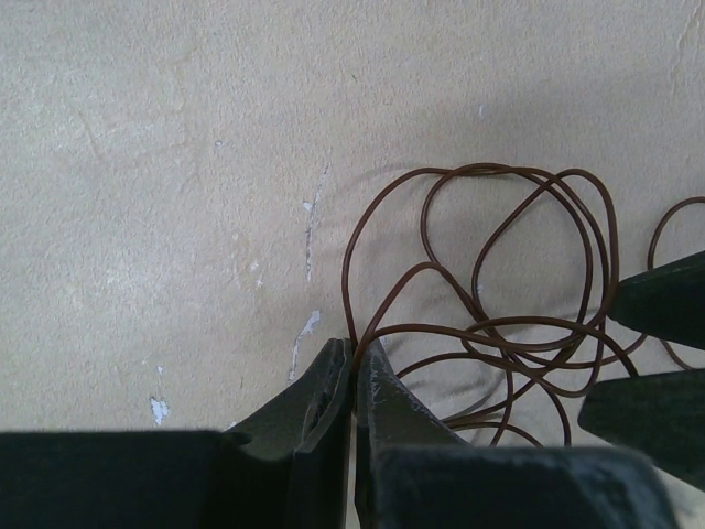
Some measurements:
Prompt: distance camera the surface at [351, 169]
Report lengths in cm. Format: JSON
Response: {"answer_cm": 14.9}

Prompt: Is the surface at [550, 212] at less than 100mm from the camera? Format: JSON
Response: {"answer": false}

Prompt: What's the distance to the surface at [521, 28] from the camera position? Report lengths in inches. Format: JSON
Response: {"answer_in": 5.9}

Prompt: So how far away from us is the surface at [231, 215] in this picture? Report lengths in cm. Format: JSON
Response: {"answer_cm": 14.7}

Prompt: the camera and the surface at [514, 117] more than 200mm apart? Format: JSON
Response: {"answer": false}

